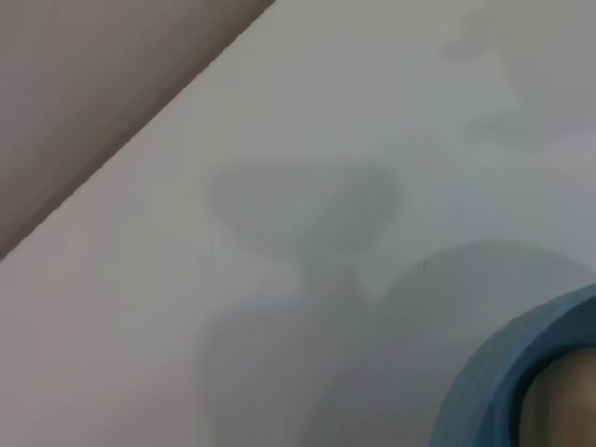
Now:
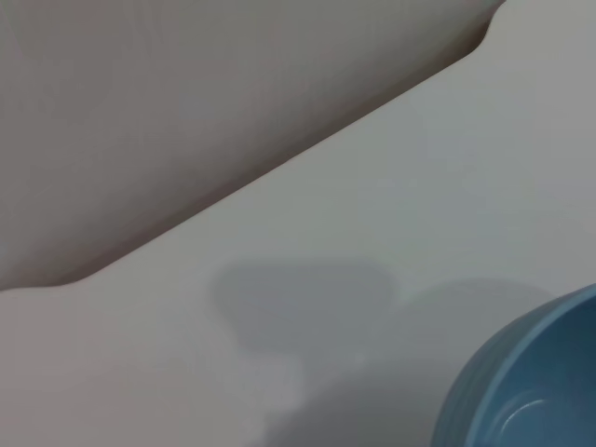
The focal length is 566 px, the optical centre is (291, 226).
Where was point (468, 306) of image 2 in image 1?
[359, 230]
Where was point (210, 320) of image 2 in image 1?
[109, 301]
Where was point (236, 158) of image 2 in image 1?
[108, 120]
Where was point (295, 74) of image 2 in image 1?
[140, 18]
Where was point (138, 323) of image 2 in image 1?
[37, 320]
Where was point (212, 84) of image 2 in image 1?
[42, 53]
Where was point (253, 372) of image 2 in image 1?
[160, 343]
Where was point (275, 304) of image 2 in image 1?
[170, 270]
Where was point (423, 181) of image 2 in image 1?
[299, 106]
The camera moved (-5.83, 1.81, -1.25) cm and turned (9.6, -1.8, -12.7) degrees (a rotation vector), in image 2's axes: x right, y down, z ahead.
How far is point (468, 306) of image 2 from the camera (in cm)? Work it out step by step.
Match in image 1: (359, 230)
Lens distortion: small
With the camera's turn undone = (359, 230) rotated by (-9.6, 1.8, 12.7) degrees = (365, 343)
Parallax in x = 365 − 468 = -103 px
Pixels from centre = 365 − 291 = 74 px
Depth = (focal length × move right − pixels from centre × move ahead) ÷ parallax = (566 × (-5.83) − 74 × (-1.25)) ÷ (-103) = (-3299.78 − (-92.5)) ÷ (-103) = -3207.28 ÷ (-103) = 31.1 cm
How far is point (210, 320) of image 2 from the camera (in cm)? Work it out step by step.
Match in image 1: (109, 301)
Lens distortion: small
With the camera's turn undone = (109, 301) rotated by (-9.6, 1.8, 12.7) degrees = (100, 357)
Parallax in x = 100 − 210 = -110 px
Pixels from centre = 100 − 291 = -191 px
Depth = (focal length × move right − pixels from centre × move ahead) ÷ parallax = (566 × (-5.83) − (-191) × (-1.25)) ÷ (-110) = (-3299.78 − 238.75) ÷ (-110) = -3538.53 ÷ (-110) = 32.2 cm
